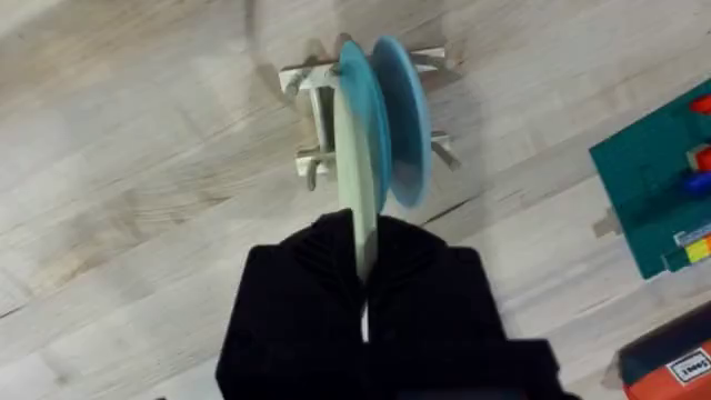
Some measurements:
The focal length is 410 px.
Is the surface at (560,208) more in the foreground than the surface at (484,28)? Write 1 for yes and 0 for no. 0
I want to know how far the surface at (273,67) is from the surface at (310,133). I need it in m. 0.059 m
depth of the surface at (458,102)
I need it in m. 0.334 m
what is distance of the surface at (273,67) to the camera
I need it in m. 0.314 m
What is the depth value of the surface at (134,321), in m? 0.382 m
